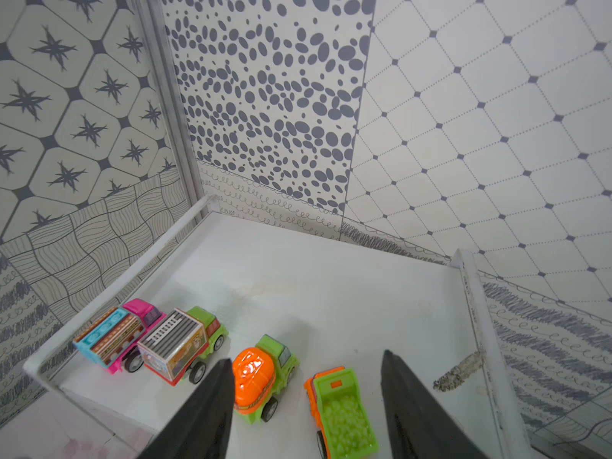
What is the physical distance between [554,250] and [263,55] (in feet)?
1.50

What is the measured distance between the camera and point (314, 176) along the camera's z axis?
44.3 centimetres

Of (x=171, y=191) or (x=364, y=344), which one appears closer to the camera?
(x=364, y=344)

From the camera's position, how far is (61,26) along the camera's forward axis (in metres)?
0.36

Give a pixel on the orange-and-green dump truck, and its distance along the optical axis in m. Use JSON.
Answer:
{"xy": [339, 409], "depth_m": 0.146}

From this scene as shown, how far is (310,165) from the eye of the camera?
17.15 inches

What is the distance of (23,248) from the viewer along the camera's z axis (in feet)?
1.34

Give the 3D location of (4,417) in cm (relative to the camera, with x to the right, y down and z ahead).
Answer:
(-54.3, 31.5, 46.6)

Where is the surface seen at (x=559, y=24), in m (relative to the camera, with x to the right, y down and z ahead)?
(0.223, -0.168, 0.223)

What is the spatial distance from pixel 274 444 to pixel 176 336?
0.276ft

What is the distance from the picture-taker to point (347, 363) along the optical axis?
0.627 feet

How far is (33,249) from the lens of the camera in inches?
16.53

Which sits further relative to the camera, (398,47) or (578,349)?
(578,349)

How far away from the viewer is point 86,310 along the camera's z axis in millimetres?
188

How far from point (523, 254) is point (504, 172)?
108 millimetres

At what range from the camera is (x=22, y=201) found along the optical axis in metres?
0.39

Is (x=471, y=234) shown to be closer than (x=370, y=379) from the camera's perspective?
No

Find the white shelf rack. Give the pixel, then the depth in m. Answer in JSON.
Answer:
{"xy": [319, 286], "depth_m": 0.242}

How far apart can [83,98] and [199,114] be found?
0.18 metres
